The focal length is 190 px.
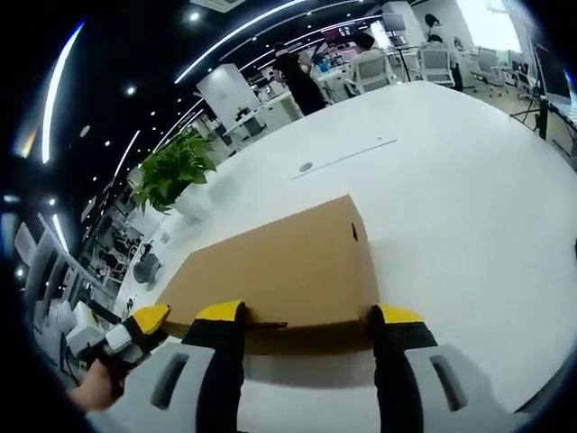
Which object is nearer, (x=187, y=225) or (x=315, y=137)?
(x=315, y=137)

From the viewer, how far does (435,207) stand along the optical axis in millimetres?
238

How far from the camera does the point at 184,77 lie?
9.439ft

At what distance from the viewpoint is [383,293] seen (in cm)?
20.3

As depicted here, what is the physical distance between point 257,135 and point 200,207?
4.423 meters

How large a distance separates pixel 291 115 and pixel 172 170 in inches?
112.43

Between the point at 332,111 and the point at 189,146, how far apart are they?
631mm

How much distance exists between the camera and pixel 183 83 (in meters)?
3.130

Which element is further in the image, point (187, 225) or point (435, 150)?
point (187, 225)

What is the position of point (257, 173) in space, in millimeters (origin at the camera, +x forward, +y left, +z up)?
(650, 163, 166)

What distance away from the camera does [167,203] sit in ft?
1.825

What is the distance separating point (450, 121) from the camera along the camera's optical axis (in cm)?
34.6

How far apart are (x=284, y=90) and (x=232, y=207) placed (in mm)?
5238

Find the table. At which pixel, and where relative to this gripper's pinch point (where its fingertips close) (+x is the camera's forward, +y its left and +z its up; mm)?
(459,189), offset (102, -243, 105)

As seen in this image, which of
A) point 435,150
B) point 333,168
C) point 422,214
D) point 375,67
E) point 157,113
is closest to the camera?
point 422,214

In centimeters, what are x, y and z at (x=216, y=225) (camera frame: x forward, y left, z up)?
(53.6, 26.2, -1.7)

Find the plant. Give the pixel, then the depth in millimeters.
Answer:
[170,170], 514 millimeters

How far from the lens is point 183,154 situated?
53.2cm

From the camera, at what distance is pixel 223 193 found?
0.698 m
